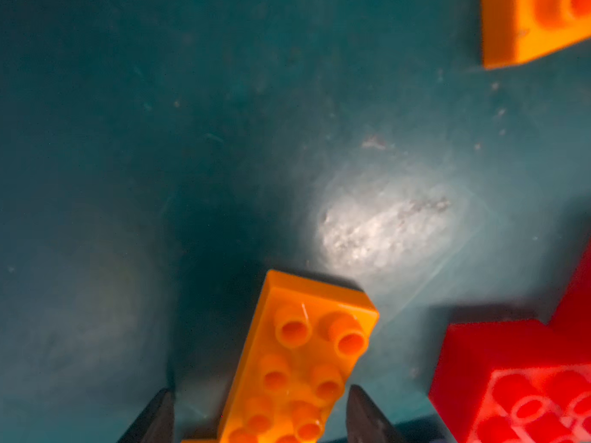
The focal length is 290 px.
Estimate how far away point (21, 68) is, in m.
0.062
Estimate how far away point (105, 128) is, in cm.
6.7
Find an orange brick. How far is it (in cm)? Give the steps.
Position in the image: (314, 320)
Opposite edges: (240, 360), (342, 393)
Size in the image = √((342 - 240)² + (393 - 360)²) = 107 px
Physical size ≈ 3.0 cm
Depth = focal length × physical size / size in the image = 290 × 3.0 / 107 = 8.1 cm
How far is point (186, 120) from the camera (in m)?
0.068
